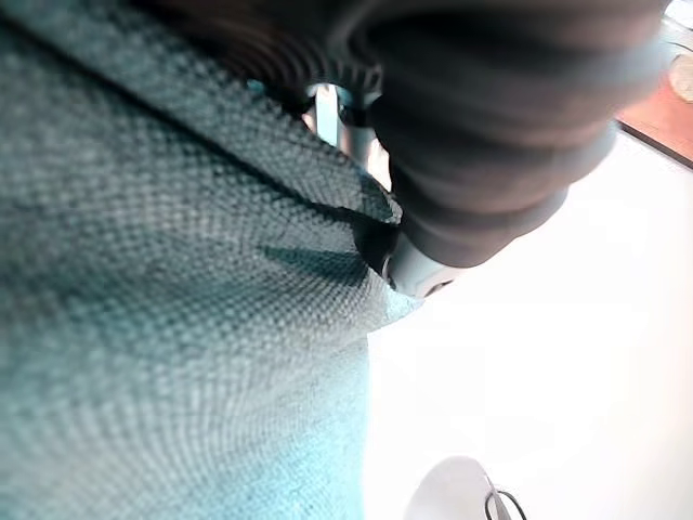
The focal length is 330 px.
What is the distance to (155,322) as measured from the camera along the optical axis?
6.7cm

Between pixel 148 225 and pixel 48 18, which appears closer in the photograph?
pixel 48 18

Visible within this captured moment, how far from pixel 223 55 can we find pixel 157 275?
4.7cm

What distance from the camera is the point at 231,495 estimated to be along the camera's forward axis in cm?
9.7

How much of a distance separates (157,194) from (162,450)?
0.06 metres

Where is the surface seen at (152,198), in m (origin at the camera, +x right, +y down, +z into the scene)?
(-0.040, -0.014, 0.064)

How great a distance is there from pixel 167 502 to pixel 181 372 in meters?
0.04

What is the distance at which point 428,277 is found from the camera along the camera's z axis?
0.08 m

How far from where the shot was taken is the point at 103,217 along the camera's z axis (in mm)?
61

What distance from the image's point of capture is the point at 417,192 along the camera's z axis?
0.230 feet

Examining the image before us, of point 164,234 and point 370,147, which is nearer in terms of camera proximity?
point 164,234

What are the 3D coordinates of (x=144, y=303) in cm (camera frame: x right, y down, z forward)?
(-4.3, 0.7, 6.7)

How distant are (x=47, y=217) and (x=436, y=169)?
0.07 meters

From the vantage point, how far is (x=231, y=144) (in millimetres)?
71

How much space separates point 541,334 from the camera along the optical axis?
762mm

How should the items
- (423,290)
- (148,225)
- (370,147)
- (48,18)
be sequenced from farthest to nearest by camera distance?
(370,147) > (423,290) > (148,225) > (48,18)

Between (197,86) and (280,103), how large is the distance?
0.03 m

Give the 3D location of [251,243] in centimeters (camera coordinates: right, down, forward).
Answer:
(-2.5, -0.6, 8.0)

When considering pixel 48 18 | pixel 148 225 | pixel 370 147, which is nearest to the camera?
pixel 48 18

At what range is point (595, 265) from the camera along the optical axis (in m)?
0.80

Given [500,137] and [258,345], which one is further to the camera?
[258,345]

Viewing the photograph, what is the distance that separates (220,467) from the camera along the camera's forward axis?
92 mm

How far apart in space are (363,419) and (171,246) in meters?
0.11
